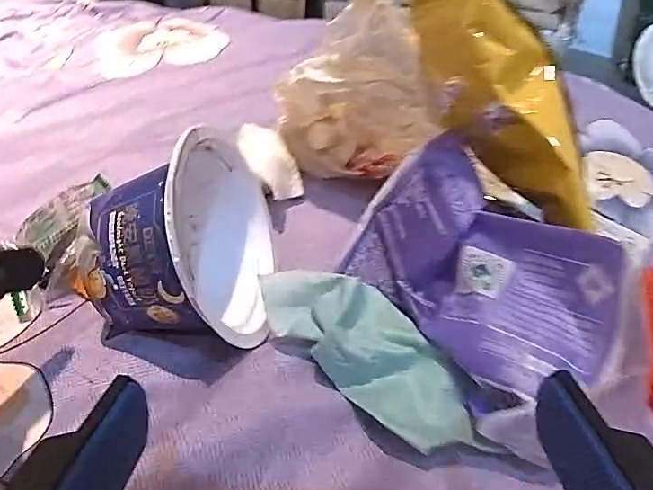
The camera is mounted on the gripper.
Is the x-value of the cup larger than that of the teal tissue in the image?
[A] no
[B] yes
A
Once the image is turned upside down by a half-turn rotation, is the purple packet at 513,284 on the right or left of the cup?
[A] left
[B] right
A
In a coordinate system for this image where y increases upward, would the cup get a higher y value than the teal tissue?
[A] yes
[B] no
A
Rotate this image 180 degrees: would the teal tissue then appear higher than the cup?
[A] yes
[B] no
A
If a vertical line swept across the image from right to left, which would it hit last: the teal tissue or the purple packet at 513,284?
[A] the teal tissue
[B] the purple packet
A
